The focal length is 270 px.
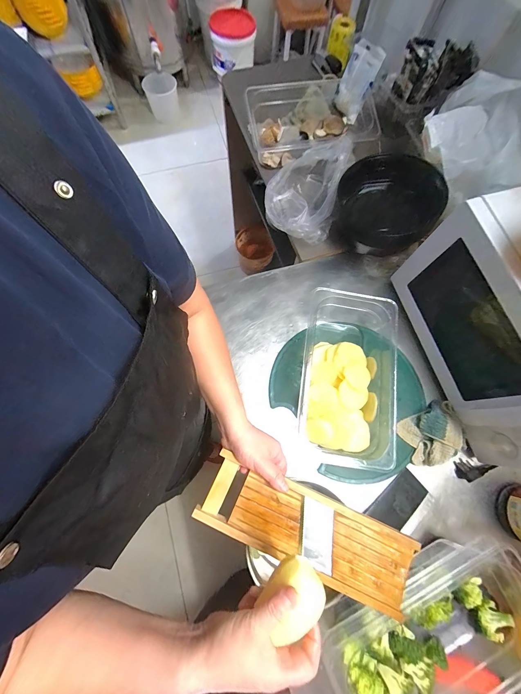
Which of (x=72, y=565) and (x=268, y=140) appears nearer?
(x=72, y=565)

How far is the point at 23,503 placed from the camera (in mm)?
165

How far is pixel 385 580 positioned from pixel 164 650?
28.4 centimetres

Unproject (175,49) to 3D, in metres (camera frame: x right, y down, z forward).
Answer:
(-0.563, -1.968, 1.785)

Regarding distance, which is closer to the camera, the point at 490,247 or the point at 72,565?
the point at 72,565

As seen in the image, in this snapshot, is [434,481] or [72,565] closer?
[72,565]

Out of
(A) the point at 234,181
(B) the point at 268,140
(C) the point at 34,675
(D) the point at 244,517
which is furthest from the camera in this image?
(A) the point at 234,181

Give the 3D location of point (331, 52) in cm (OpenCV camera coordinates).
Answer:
(21.6, -90.2, 82.8)

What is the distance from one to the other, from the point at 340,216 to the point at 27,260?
69.7cm

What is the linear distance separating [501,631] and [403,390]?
400 mm

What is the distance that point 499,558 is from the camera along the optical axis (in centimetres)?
41.7

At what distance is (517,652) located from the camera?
430 mm

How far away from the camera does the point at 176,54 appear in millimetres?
1814

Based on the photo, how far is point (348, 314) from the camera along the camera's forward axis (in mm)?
635

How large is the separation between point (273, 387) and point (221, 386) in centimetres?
20.6

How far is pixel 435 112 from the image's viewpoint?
618 millimetres

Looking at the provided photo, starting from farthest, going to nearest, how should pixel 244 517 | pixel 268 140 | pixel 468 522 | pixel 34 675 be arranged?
pixel 268 140, pixel 468 522, pixel 244 517, pixel 34 675

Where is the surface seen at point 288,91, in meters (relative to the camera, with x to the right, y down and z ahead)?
(0.078, -0.716, 0.757)

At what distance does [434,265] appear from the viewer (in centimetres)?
53.3

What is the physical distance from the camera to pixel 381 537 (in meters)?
0.377

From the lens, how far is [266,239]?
1.400 m

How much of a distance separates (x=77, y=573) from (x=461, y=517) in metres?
0.645

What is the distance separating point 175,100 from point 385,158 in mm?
2036
